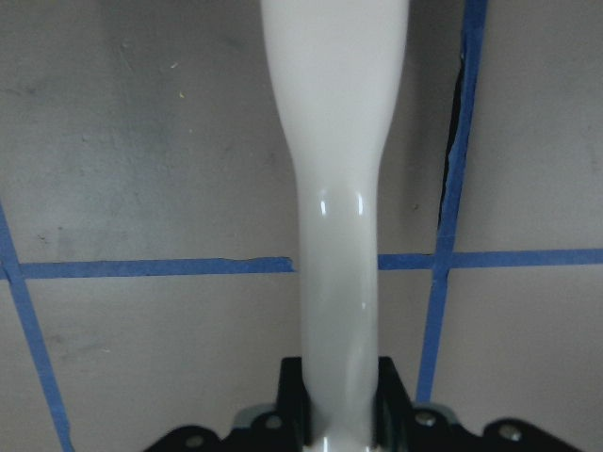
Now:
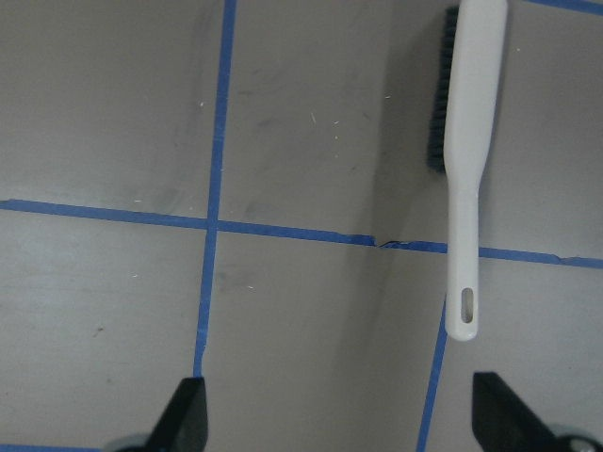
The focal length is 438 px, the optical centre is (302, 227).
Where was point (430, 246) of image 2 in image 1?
[391, 262]
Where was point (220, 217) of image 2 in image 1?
[21, 260]
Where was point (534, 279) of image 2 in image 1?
[583, 293]
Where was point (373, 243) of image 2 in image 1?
[290, 269]
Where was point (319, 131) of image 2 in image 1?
[145, 88]
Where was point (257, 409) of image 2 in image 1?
out of view
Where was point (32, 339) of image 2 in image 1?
out of view
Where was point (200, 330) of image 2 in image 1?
[54, 409]
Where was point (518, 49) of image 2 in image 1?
out of view
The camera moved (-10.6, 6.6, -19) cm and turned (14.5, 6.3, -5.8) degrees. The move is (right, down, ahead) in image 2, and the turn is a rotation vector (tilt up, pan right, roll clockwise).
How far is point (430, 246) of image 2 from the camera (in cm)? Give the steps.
In image 1: (391, 262)
Lens distortion: small
Without the rotation = (391, 262) rotated by (-14.5, -6.3, 5.8) degrees = (335, 384)
Shift in y = 384 - 246 = 138 px
Pixels from centre = 384 - 227 = 157 px
Depth = (focal length · move down - pixels from centre · move ahead) / shift = (438 · 6.6 - 157 · (-19)) / 138 = (2890.8 - (-2983)) / 138 = 5873.8 / 138 = 42.6 cm
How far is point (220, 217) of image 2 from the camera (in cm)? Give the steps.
In image 1: (21, 260)
Lens distortion: small
Without the rotation = (21, 260) rotated by (-14.5, -6.3, 5.8) degrees = (-77, 348)
Shift in x = -77 - 220 = -297 px
Pixels from centre = -77 - 302 = -379 px
Depth = (focal length · move right - pixels from centre · move ahead) / shift = (438 · (-10.6) - (-379) · (-19)) / (-297) = (-4642.8 - 7201) / (-297) = -11843.8 / (-297) = 39.9 cm
